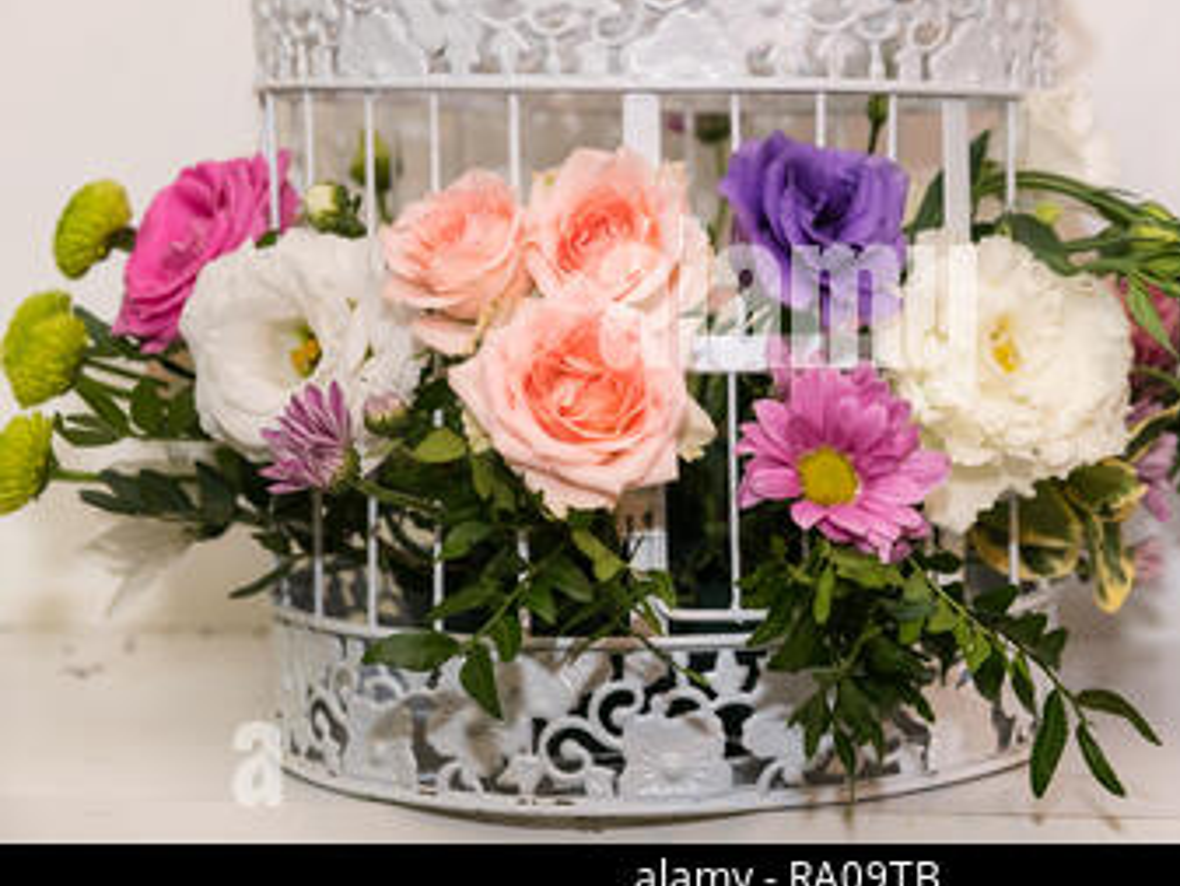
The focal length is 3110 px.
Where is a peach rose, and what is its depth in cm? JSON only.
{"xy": [582, 400], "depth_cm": 84.0}
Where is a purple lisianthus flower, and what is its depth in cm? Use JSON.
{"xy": [821, 225], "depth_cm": 85.8}
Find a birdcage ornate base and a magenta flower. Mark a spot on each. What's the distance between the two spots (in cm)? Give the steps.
Birdcage ornate base: at (600, 733), depth ≈ 87.8 cm
Magenta flower: at (842, 460), depth ≈ 84.2 cm
Difference in the image plane ≈ 10.3 cm
Depth difference = 87.8 - 84.2 = 3.6 cm
Total distance = sqrt(difference in the image plane^2 + depth difference^2) = sqrt(10.3^2 + 3.6^2) = 10.9 cm
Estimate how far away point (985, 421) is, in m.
0.858
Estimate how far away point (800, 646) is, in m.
0.843
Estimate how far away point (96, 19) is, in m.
1.116
